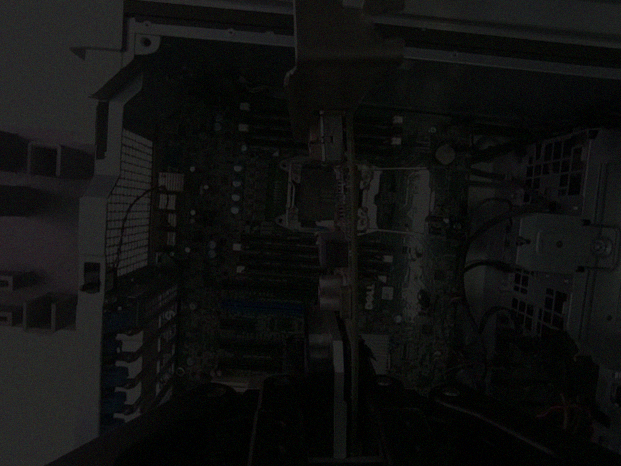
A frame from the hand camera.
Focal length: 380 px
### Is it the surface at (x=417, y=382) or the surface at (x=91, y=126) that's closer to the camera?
Closer: the surface at (x=91, y=126)

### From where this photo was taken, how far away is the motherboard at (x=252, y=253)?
Roughly 38.6 cm.

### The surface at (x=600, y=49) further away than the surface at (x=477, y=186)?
no

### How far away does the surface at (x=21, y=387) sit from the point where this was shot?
It's about 40.7 cm away.

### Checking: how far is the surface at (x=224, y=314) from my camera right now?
39.3 cm, roughly.

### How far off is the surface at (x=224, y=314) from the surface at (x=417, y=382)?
Around 21.7 cm.

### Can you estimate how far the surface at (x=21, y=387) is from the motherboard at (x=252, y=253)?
roughly 29.3 cm

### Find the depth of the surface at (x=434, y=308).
About 40.0 cm.

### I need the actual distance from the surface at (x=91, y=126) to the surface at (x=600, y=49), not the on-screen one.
It comes to 32.5 cm.

